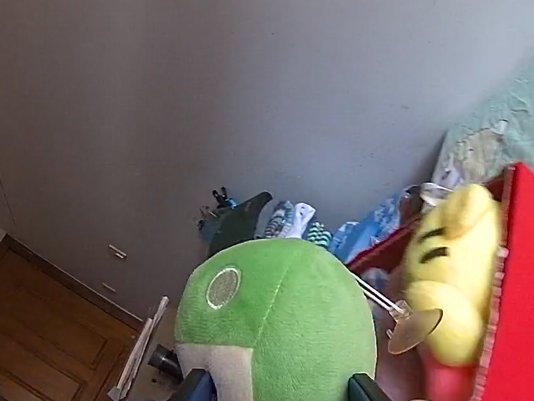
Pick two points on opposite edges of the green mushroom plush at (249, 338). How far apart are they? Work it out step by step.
True size ≈ 6.6 cm
Edges: (176, 330), (375, 354)
Apparent size = √((375 − 176)² + (354 − 330)²) = 200 px
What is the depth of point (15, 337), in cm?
247.0
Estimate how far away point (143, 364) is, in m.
1.363
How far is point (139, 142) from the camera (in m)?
1.175
